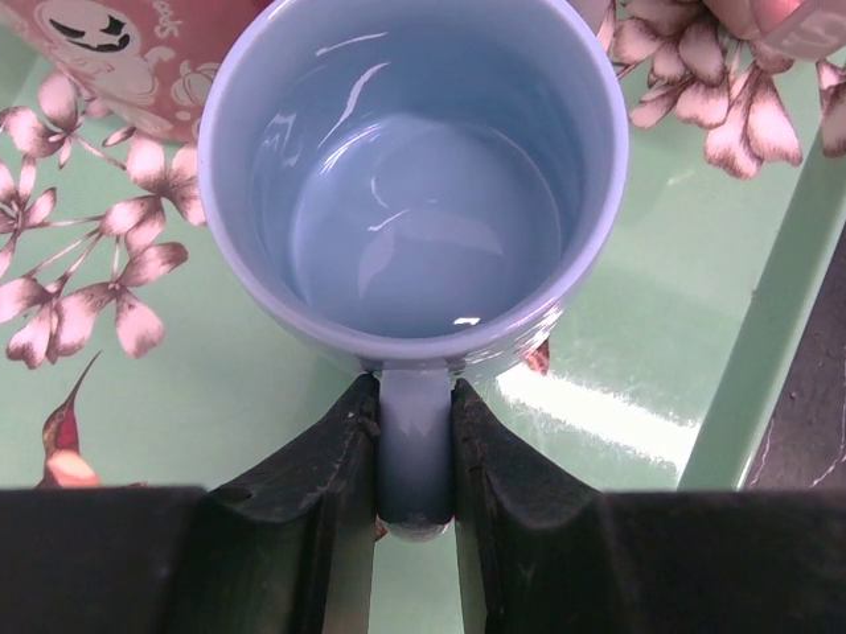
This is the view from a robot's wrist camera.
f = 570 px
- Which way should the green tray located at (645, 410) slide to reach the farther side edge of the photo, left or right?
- Left
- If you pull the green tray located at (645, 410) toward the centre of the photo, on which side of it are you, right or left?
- Left
